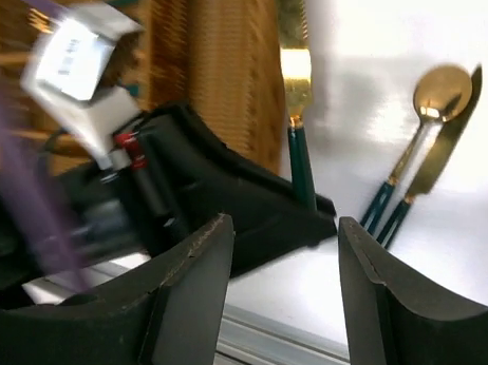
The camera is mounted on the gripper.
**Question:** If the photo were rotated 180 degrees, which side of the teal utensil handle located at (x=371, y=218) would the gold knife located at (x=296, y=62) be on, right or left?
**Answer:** Right

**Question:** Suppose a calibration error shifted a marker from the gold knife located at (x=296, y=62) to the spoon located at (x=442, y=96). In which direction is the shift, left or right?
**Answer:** Right

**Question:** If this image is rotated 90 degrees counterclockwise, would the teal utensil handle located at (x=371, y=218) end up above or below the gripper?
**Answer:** Above

